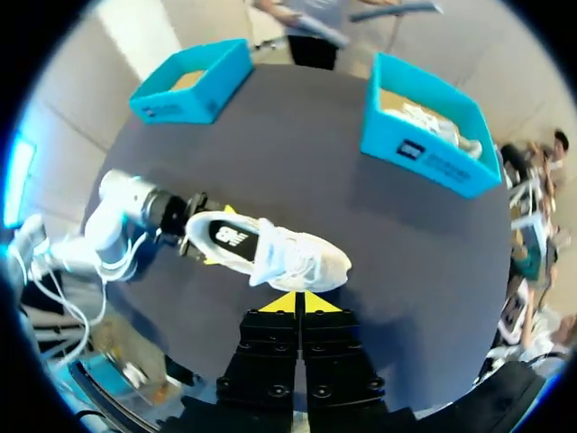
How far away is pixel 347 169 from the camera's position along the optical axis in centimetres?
40.5

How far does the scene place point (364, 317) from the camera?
1.105ft

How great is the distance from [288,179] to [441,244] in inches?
15.49

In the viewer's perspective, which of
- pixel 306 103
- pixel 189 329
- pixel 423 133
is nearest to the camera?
pixel 423 133

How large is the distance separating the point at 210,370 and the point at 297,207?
17.21 inches

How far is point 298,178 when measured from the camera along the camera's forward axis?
402 millimetres

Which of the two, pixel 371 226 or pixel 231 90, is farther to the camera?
pixel 231 90

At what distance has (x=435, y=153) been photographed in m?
0.311

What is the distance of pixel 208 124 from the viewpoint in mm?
445

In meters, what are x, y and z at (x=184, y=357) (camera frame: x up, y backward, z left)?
(-0.333, -0.310, 0.285)

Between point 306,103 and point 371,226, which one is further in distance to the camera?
point 306,103

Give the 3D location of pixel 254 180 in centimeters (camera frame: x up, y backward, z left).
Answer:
(9.0, -40.2, 10.1)

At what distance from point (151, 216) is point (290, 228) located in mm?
274

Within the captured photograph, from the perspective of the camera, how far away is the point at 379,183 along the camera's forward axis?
1.302ft

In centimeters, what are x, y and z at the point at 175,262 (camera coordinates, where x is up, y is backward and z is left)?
(-9.5, -36.4, 29.0)

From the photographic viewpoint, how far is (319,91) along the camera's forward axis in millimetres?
464

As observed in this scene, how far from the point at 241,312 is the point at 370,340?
0.905 feet

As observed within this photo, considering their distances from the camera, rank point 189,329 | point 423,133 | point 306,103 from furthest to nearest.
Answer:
point 306,103
point 189,329
point 423,133

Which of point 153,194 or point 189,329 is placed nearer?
point 153,194

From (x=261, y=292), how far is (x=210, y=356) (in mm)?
214

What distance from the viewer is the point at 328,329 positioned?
7.6cm

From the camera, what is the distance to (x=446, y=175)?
0.353m

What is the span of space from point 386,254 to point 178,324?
0.499 m
